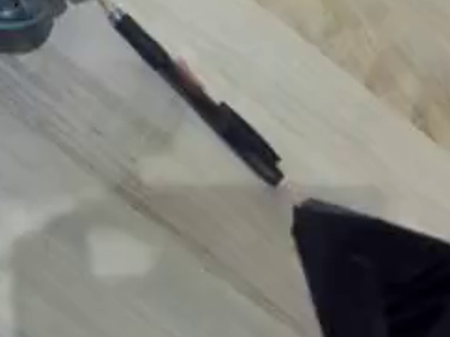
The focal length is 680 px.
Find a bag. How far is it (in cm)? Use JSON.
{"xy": [4, 15], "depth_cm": 32.7}
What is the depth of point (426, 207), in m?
0.39
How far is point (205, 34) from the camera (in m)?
0.39
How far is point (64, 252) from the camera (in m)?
0.38
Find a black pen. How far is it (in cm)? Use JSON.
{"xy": [248, 144], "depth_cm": 38.2}
